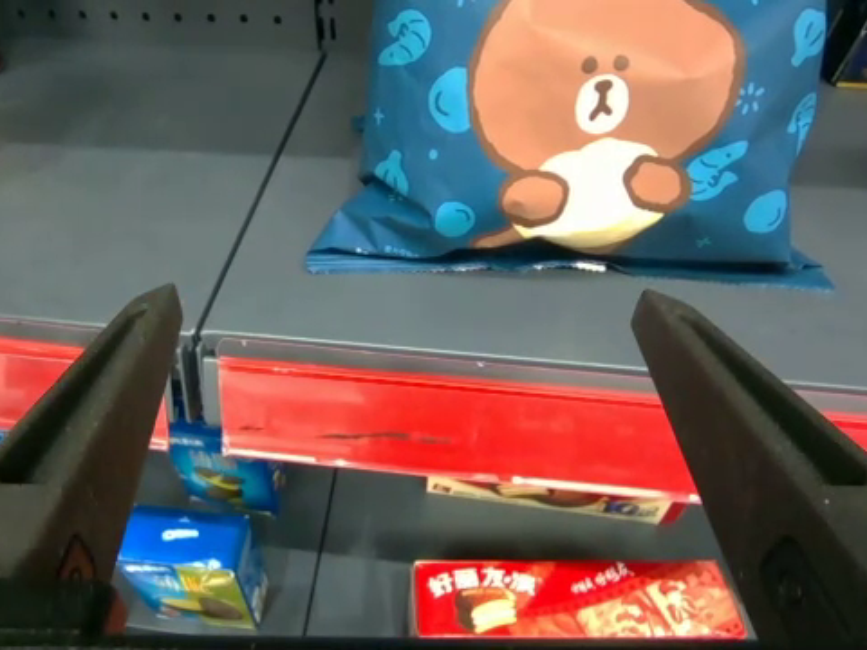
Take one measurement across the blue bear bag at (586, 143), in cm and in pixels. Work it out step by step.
True span ~ 15.9 cm
Opposite edges: (363, 143), (802, 143)
Span in pixels = 802 - 363 = 439 px
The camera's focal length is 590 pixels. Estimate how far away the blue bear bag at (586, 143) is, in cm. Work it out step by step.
Distance = focal length * true span / span in pixels = 590 * 15.9 / 439 = 21.4 cm
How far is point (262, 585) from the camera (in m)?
0.513
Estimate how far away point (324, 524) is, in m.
0.600
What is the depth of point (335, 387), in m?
0.218
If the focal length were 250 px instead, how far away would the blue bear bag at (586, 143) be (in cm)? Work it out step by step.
Distance = focal length * true span / span in pixels = 250 * 15.9 / 439 = 9.1 cm
